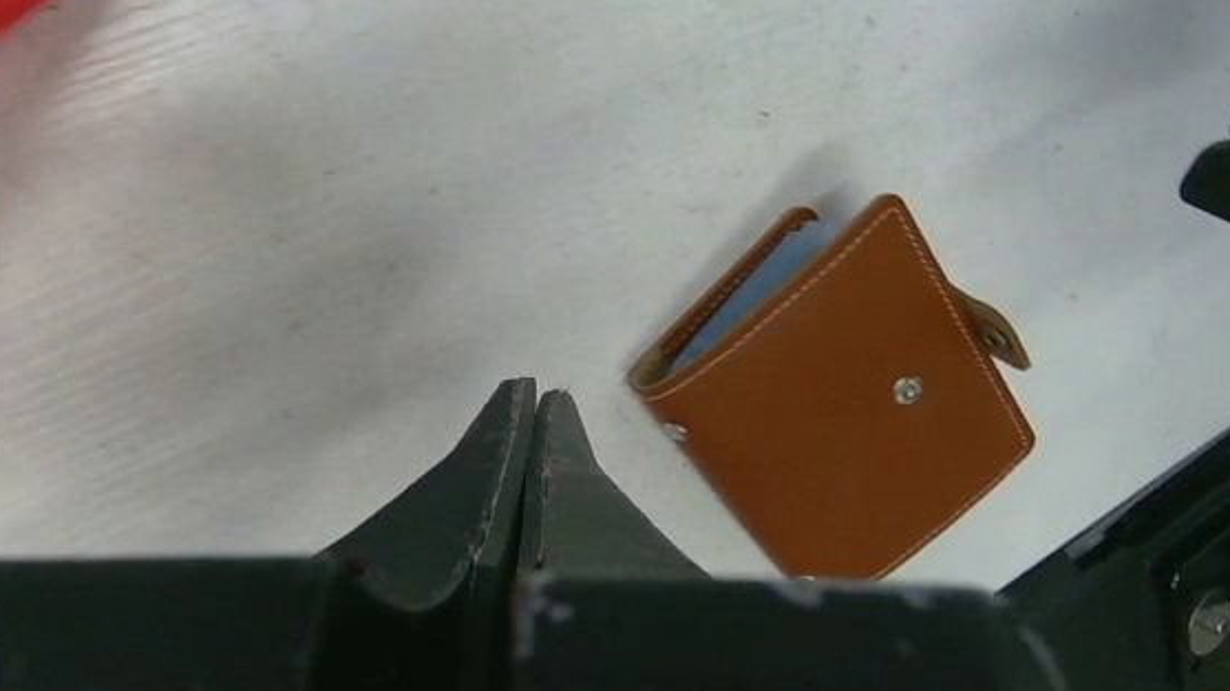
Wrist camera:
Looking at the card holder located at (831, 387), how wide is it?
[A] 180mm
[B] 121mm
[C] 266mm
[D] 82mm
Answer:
D
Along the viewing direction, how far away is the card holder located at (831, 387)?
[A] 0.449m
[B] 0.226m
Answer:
B
